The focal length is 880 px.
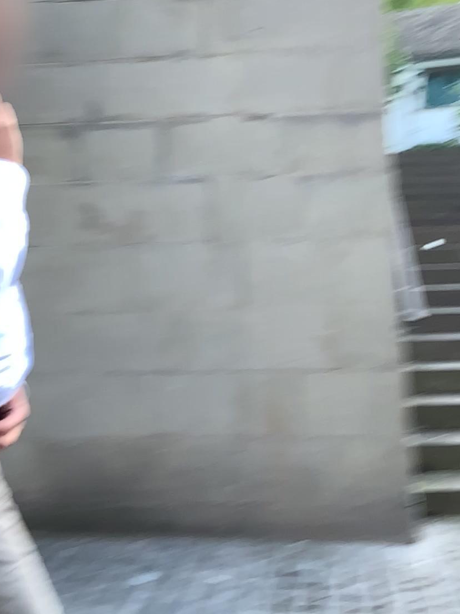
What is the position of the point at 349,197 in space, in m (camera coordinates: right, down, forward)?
(0.53, -0.49, 3.89)

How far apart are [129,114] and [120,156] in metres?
0.19

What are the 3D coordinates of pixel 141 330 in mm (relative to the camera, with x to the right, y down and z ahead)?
(-402, 108, 4045)

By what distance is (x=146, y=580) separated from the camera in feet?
11.4

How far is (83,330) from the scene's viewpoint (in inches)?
161

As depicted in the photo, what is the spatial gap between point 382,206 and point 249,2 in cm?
110

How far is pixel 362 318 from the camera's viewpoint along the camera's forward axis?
389 centimetres

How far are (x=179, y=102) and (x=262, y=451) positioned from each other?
1.62m

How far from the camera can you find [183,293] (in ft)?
13.2

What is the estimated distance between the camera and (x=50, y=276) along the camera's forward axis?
13.5ft

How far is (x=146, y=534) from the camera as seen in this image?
4023 mm

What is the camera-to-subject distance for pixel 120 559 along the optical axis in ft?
12.1

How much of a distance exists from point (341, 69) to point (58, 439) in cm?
212

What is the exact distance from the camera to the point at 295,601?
129 inches

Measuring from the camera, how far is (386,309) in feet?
12.7

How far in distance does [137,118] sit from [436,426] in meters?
2.30

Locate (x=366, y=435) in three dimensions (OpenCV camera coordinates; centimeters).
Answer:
(60, 56, 389)
